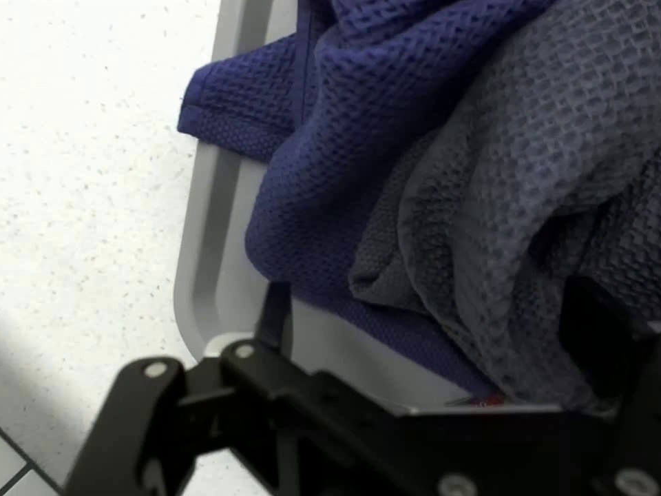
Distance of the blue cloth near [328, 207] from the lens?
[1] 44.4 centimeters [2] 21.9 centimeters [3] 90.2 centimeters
2

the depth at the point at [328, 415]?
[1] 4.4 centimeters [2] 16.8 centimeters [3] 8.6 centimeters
3

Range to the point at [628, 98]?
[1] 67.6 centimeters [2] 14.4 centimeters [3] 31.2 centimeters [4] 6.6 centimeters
2

